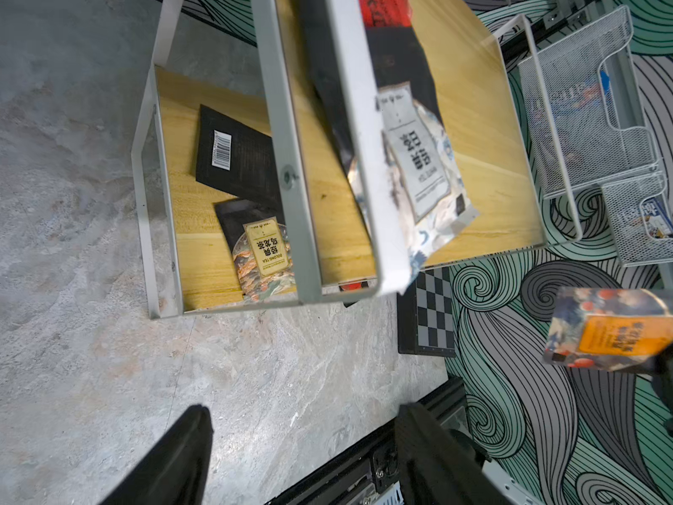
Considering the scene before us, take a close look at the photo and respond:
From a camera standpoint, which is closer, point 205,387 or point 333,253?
point 333,253

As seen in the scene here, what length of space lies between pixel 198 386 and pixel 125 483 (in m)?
0.340

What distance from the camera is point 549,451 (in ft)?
2.333

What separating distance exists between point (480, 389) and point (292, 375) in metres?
0.599

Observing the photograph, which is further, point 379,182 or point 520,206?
point 520,206

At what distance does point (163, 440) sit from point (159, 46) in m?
0.266

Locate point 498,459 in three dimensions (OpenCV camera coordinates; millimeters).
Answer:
(415, 505, 779)

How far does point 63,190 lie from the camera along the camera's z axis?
0.286 meters

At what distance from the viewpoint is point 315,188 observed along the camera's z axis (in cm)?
9.2

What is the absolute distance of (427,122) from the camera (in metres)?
0.136

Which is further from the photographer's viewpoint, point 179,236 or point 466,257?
point 179,236

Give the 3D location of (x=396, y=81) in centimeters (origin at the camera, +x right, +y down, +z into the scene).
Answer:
(2.4, -6.7, 12.3)

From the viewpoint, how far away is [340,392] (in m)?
0.511

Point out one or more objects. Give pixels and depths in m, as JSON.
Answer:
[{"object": "flat black sachet", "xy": [233, 152], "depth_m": 0.260}]

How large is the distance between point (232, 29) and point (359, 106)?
22.37 inches

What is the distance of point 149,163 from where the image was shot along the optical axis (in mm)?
355

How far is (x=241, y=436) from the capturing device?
0.375 metres

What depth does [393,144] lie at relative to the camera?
4.34 inches
